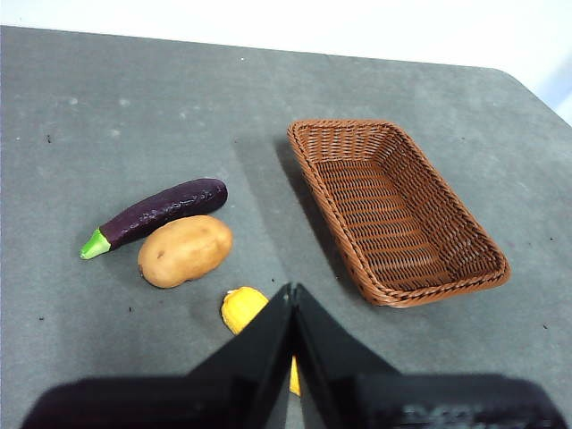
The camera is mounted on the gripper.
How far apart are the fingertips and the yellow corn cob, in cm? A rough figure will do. Around 25 cm, I'd say.
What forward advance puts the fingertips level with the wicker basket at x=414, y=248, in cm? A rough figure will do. Estimated 36 cm.
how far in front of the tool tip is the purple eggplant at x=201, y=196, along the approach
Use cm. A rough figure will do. Close to 32 cm.
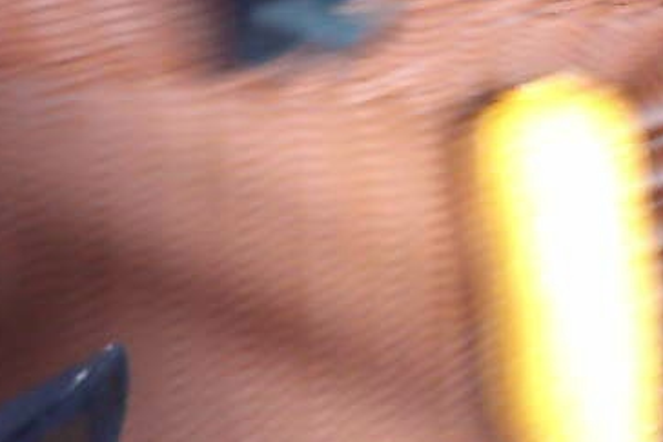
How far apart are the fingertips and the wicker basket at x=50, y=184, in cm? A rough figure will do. Around 16 cm, I'd say.
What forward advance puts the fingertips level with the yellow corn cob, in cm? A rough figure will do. Estimated 11 cm.
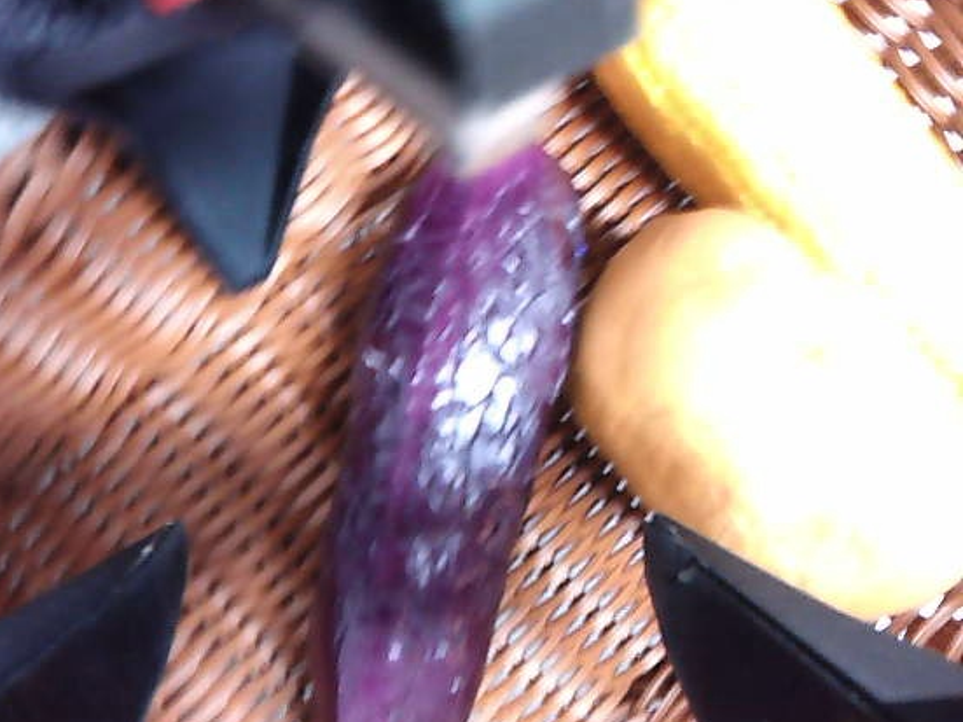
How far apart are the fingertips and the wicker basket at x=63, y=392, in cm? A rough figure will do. Around 8 cm, I'd say.
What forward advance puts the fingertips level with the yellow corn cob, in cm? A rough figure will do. Estimated 4 cm.
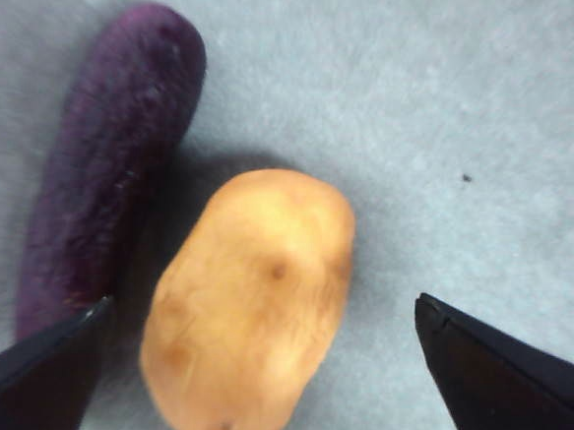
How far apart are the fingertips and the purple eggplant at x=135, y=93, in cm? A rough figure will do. Around 9 cm, I'd say.
